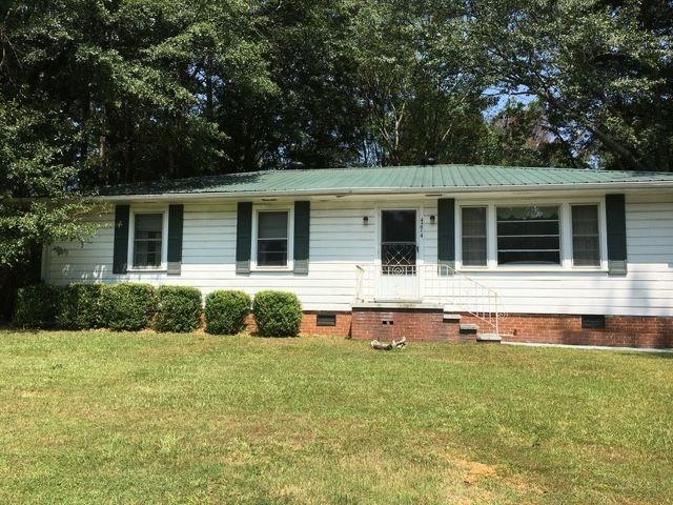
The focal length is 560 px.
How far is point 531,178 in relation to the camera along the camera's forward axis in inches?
460

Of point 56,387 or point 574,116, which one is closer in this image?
point 56,387

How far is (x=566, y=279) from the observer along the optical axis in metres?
11.1

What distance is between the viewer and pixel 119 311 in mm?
11953

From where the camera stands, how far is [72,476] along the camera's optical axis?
3795 mm

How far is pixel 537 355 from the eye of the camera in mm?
9266

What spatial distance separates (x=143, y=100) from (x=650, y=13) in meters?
16.3

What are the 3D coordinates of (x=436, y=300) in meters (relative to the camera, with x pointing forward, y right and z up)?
(11.50, 2.06, -0.98)

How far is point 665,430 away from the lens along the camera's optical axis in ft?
16.4

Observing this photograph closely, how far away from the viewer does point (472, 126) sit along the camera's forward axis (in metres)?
23.9

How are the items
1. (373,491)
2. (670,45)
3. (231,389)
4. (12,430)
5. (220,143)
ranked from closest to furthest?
1. (373,491)
2. (12,430)
3. (231,389)
4. (670,45)
5. (220,143)

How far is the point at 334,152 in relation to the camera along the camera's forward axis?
77.6 feet

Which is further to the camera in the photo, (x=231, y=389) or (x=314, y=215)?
(x=314, y=215)

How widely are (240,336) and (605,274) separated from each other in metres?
7.33

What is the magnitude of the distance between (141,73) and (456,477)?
1151 cm

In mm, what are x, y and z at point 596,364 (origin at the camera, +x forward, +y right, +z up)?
(8391, 3891, -1674)

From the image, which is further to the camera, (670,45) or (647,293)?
(670,45)

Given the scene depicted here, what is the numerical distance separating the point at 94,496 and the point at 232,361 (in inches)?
194

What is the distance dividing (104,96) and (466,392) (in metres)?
10.9

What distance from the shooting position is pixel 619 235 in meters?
10.8

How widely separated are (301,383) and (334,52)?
1586 centimetres

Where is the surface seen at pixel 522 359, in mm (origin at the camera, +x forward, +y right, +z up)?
(8797, 2909, -1673)

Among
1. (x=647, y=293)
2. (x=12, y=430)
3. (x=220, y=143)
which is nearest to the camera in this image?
(x=12, y=430)
